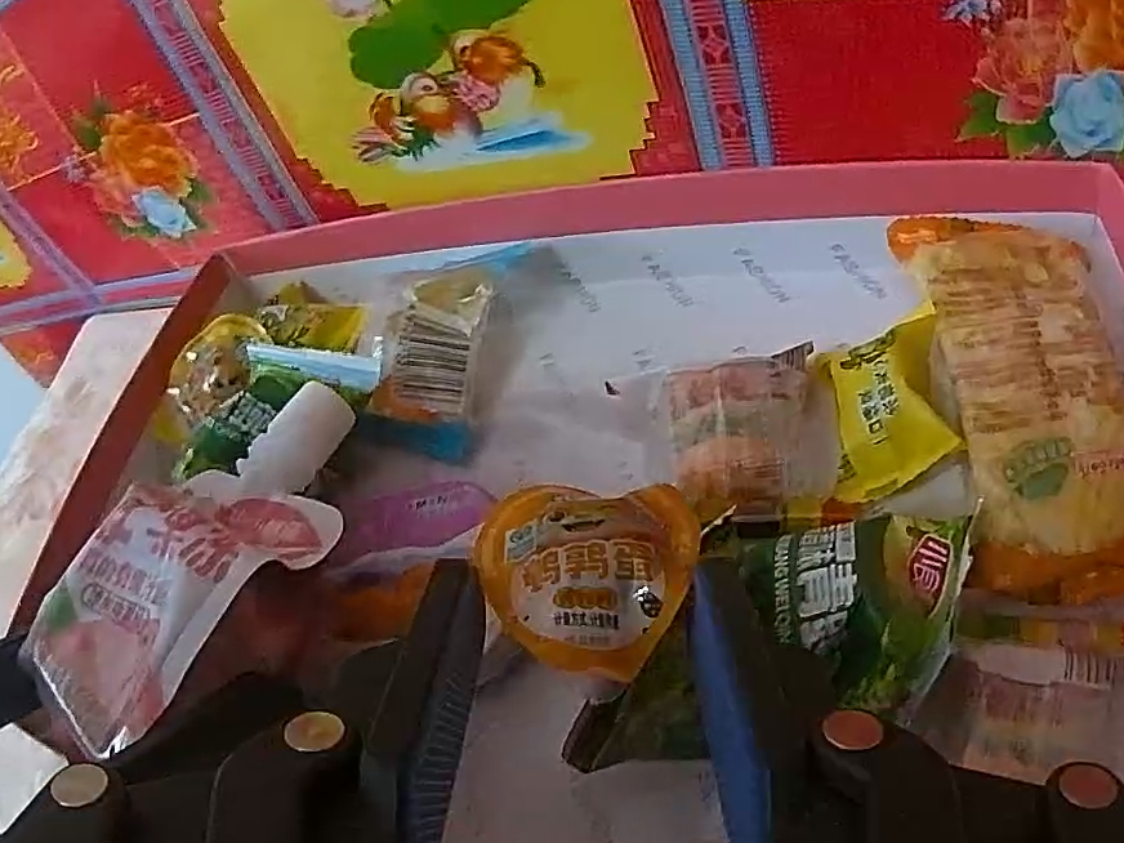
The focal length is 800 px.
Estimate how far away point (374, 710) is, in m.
0.083
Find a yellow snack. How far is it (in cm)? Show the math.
Position in the image: (585, 579)
Edges: (564, 670), (595, 497)
Size in the image = sqrt((595 - 564)^2 + (670 - 497)^2) = 176 px
True size: about 2.8 cm
Depth = focal length * true size / size in the image = 800 * 2.8 / 176 = 12.7 cm
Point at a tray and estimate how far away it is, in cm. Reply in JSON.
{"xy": [670, 271], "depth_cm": 22.3}
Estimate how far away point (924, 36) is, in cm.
15.6
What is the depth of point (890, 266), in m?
0.198
